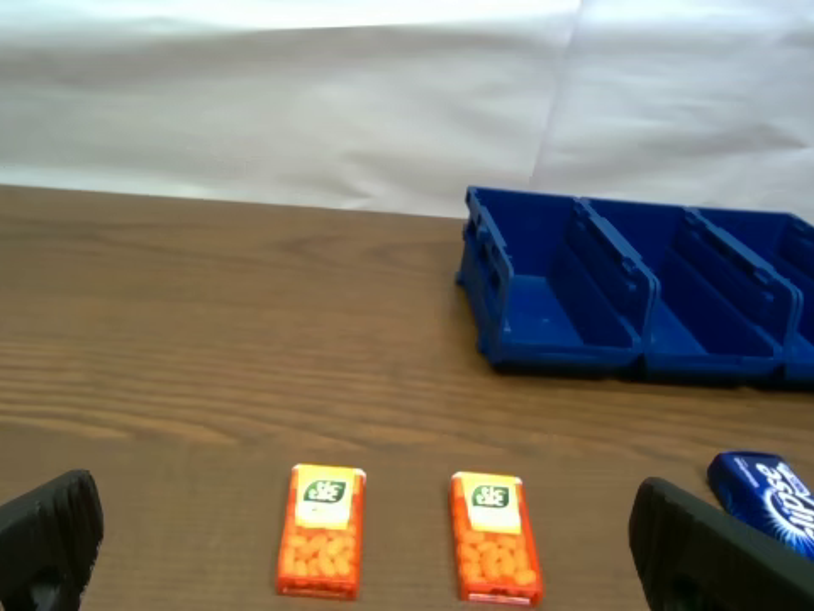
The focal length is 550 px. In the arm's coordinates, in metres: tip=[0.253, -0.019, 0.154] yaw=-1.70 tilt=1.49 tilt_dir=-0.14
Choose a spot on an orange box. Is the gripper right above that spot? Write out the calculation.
Orange box: pixel (323, 523)
Going straight down, the gripper lands: below the image
Offset right in the image ≈ -0.008 m
Offset up in the image ≈ 0.106 m
Image right, in the arm's axes = (cos(yaw), sin(yaw)) = (cos(-1.70), sin(-1.70)) = (-0.129, -0.992)
Image up, in the arm's axes = (-sin(yaw), cos(yaw)) = (0.992, -0.129)
Move = offset right * image right + offset up * image up = -0.008 * (-0.129, -0.992) + 0.106 * (0.992, -0.129) = (0.106, -0.006) m
Goal = tip + move = (0.253, -0.019) + (0.106, -0.006) = (0.359, -0.025) m
Length of the move = sqrt(0.106^2 + (-0.006)^2) = 0.106 m
Lined up (within 0.02 m)? 0.106 >= 0.02, so no
